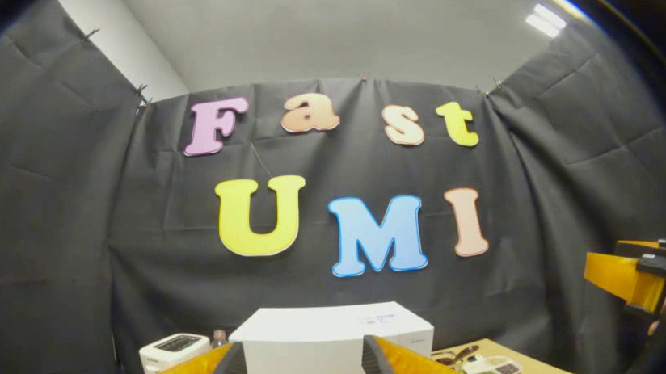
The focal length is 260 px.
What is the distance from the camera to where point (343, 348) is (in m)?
0.414

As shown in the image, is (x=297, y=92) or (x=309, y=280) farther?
(x=297, y=92)

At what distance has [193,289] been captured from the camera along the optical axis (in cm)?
77.5

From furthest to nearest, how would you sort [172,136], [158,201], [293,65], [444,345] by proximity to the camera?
[293,65] → [172,136] → [158,201] → [444,345]

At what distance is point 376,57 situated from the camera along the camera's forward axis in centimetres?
221.2

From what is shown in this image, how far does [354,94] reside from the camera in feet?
3.974

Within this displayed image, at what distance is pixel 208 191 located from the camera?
3.099ft

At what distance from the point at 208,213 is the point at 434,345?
1.035 m

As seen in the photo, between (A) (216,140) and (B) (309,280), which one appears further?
(A) (216,140)

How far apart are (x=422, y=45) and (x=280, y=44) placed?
4.268 feet

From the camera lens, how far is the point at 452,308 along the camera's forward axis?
79.8cm

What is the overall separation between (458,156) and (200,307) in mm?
1311

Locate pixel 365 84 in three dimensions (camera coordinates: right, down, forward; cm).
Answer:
(18.3, -61.5, 125.7)

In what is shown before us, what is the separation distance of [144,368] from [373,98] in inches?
58.06

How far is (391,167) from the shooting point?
1045mm

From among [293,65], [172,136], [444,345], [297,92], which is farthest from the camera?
[293,65]

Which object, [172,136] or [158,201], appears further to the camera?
[172,136]

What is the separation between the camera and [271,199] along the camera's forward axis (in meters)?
0.952

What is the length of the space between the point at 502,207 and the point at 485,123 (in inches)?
21.28

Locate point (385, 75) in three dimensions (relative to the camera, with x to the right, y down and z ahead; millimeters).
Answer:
(571, -1319, 2418)

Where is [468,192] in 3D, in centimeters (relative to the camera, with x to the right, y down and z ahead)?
(59.6, 0.6, 102.8)

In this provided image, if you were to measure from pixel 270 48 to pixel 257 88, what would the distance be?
131.7cm

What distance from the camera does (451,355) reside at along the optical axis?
51.9 centimetres
